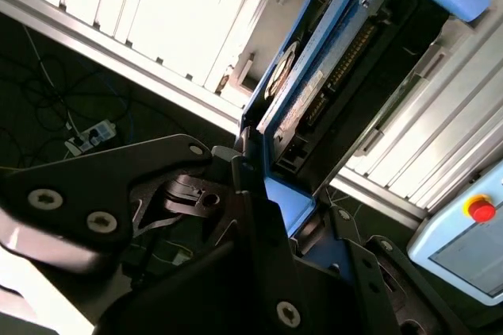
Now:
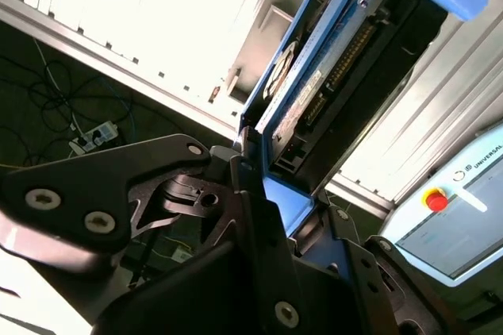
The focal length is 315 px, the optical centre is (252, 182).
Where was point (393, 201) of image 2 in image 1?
[426, 209]
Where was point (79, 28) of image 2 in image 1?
[61, 5]
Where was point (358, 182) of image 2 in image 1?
[387, 187]
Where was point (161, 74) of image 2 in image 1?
[159, 60]
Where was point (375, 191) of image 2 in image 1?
[406, 198]
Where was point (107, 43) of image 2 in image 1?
[96, 22]
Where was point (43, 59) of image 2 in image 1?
[36, 53]
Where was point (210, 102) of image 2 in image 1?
[217, 93]
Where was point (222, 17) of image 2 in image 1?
out of view
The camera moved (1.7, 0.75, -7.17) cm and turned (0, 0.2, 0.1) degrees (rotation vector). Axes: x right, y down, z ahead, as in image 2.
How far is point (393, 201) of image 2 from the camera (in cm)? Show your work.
Match in image 1: (426, 209)
Lens distortion: small
With the camera's turn undone = (426, 209) rotated by (0, -0.2, -0.1) degrees = (425, 209)
Disparity in x = 425 − 393 = 32 px
Pixels from centre = 425 − 252 = 173 px
Depth = (focal length × move right − pixels from centre × move ahead) ÷ disparity = (315 × 1.7 − 173 × (-7.17)) ÷ 32 = (535.5 − (-1240.41)) ÷ 32 = 1775.91 ÷ 32 = 55.5 cm
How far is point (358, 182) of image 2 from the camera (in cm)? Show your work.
Match in image 1: (387, 187)
Lens distortion: small
With the camera's turn undone = (387, 187) rotated by (0, -0.2, -0.1) degrees = (386, 187)
Disparity in x = 386 − 358 = 28 px
Pixels from centre = 386 − 252 = 134 px
Depth = (focal length × move right − pixels from centre × move ahead) ÷ disparity = (315 × 1.7 − 134 × (-7.17)) ÷ 28 = (535.5 − (-960.78)) ÷ 28 = 1496.28 ÷ 28 = 53.4 cm
